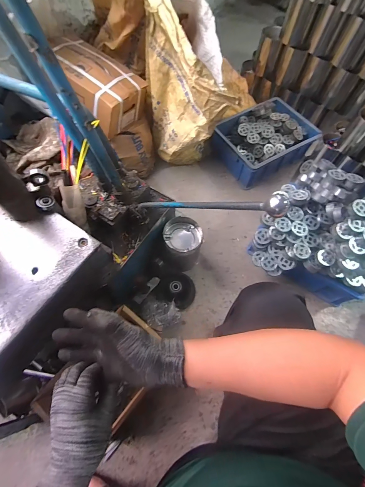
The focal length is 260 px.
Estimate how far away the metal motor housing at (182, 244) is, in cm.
88.0
